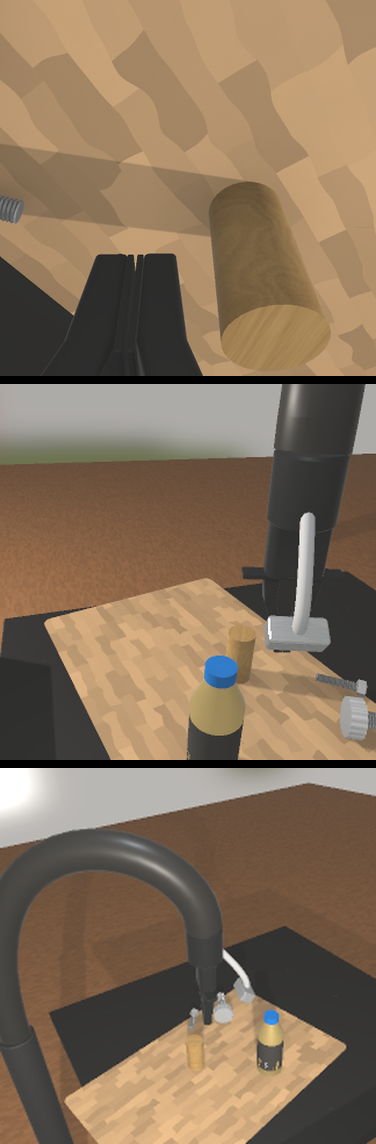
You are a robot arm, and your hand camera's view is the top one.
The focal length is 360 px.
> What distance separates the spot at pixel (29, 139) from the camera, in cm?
16.2 centimetres
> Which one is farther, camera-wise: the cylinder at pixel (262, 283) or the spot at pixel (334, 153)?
The spot at pixel (334, 153)
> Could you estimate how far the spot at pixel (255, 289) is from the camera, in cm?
12.1 centimetres
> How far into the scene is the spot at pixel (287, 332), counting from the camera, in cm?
12.1 centimetres
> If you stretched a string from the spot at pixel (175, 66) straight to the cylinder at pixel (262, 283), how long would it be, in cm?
8.9 centimetres
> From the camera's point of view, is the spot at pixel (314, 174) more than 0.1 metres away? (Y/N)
Y
